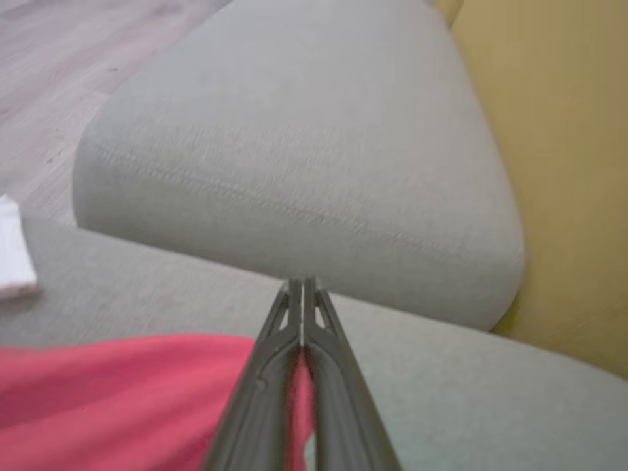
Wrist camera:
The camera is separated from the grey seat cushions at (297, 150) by 0.374 metres.
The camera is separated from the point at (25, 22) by 1.171 metres.
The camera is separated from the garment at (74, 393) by 0.152 metres.
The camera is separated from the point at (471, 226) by 0.380 metres.
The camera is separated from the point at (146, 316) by 0.191 metres.
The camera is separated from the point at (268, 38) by 0.549 metres.
